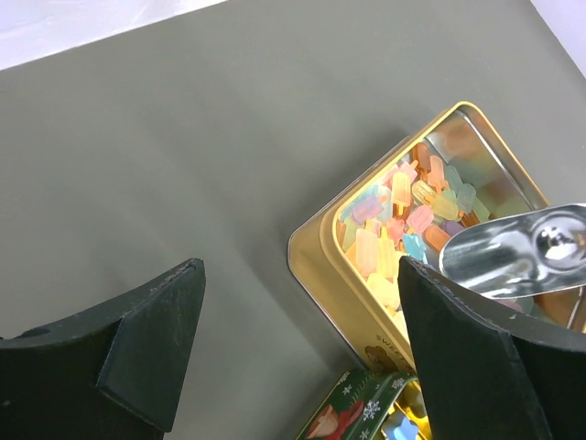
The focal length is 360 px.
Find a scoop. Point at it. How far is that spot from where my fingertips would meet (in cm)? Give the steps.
Where the fingertips would meet: pixel (300, 266), depth ≈ 14.9 cm
Scoop: pixel (529, 254), depth ≈ 26.2 cm
Ahead = object depth - fingertip depth = 26.2 - 14.9 = 11.3 cm
Right of the fingertips ≈ 17.0 cm
Down from the fingertips ≈ 0.6 cm
Distance = √(ahead² + right² + down²) = √(11.3² + 17.0² + 0.6²) = 20.4 cm
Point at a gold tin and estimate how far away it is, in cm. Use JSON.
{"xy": [461, 133], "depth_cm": 28.5}
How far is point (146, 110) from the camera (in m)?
0.21
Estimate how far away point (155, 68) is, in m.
0.22
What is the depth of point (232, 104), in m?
0.24
